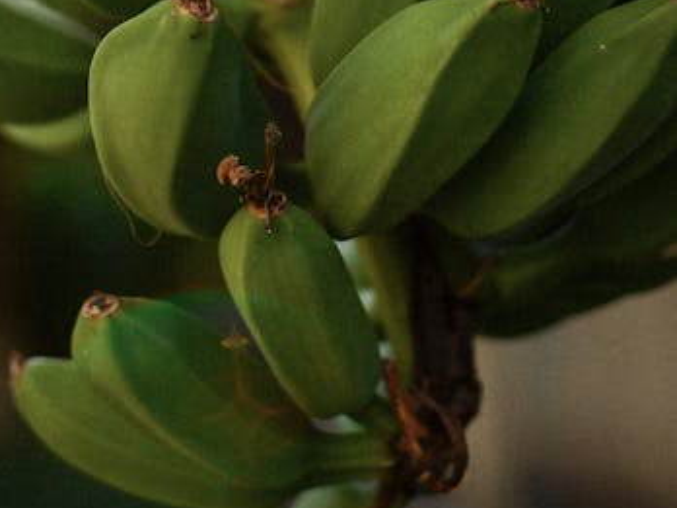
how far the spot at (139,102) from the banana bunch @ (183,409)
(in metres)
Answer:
0.09 m
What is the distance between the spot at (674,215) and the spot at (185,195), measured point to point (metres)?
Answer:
0.14 m
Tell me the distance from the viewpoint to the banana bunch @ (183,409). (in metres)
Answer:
0.63 m
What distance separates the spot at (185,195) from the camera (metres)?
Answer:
0.63 m
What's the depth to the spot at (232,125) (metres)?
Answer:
0.62 m
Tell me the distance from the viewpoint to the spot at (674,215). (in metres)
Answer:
0.67 m
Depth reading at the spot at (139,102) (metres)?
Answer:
0.60 m
